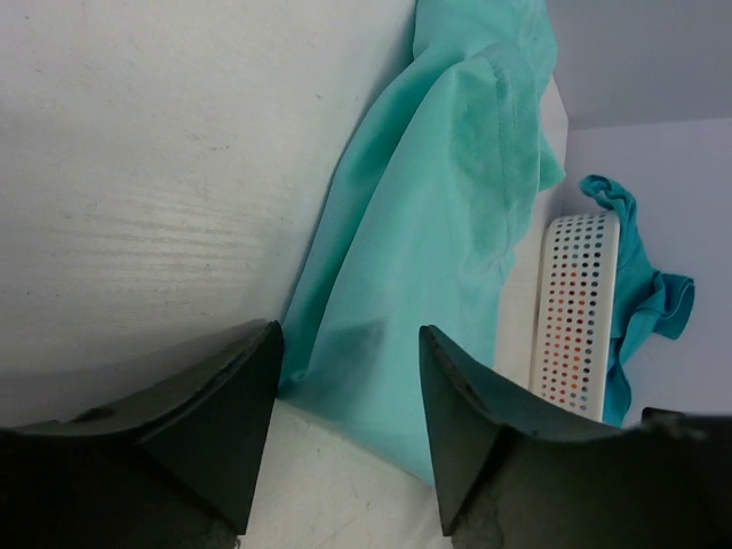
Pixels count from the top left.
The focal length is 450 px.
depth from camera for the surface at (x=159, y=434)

Roughly 2.5 inches.

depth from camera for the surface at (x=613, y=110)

Roughly 25.6 inches.

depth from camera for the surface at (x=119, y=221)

Roughly 4.1 inches.

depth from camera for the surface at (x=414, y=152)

Roughly 6.9 inches.

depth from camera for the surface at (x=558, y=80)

Roughly 22.3 inches.

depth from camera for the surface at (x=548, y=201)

Roughly 23.5 inches.

